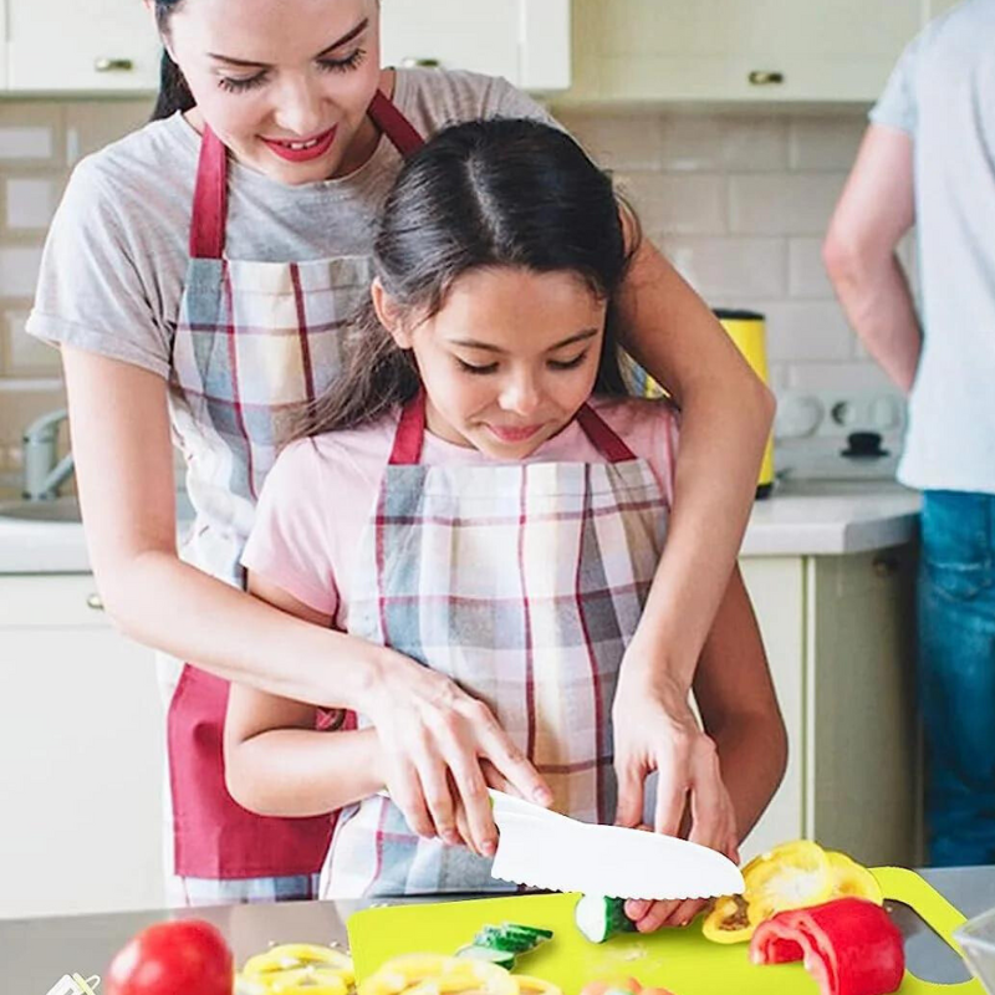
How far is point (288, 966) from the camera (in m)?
1.676
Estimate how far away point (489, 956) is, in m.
1.669
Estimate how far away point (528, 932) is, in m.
1.704
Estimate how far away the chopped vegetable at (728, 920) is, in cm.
172.4
